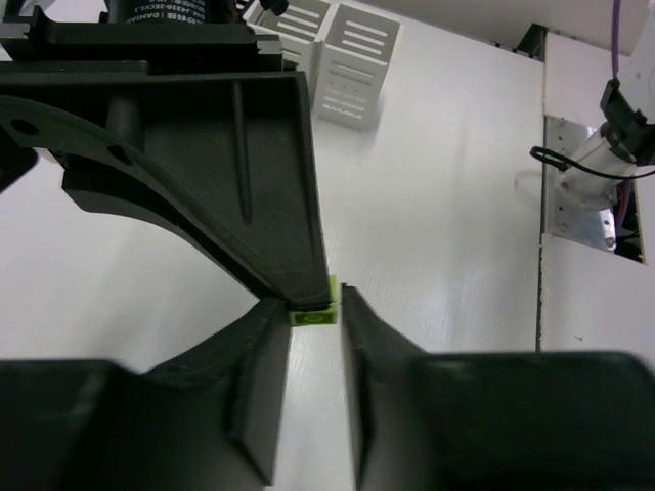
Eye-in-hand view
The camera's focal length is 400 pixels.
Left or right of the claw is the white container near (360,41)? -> Hmm, right.
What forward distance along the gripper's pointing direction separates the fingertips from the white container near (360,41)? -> Roughly 42.5 cm ahead of the tips.
